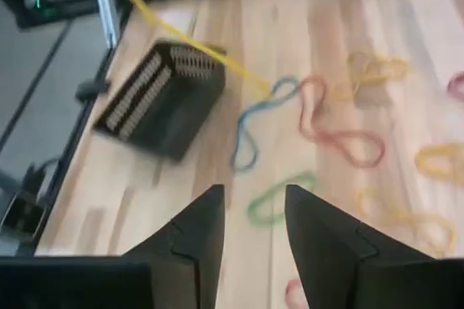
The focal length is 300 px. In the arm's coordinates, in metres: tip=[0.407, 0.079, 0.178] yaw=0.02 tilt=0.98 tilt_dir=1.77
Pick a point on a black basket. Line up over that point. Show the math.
Black basket: pixel (154, 114)
Going straight down, the gripper lands at: (294, 283)
Error right in the image ≈ -0.160 m
Error up in the image ≈ 0.213 m
Image right, in the arm's axes = (cos(yaw), sin(yaw)) = (cos(0.02), sin(0.02)) = (1.000, 0.020)
Image up, in the arm's axes = (-sin(yaw), cos(yaw)) = (-0.020, 1.000)
Move = error right × image right + error up × image up = -0.160 × (1.000, 0.020) + 0.213 × (-0.020, 1.000) = (-0.164, 0.210) m
Target = tip + move = (0.407, 0.079) + (-0.164, 0.210) = (0.243, 0.289) m
Length of the move = √((-0.164)² + 0.210²) = 0.266 m
Lined up to begin with (within 0.02 m)? 0.266 ≥ 0.02, so no
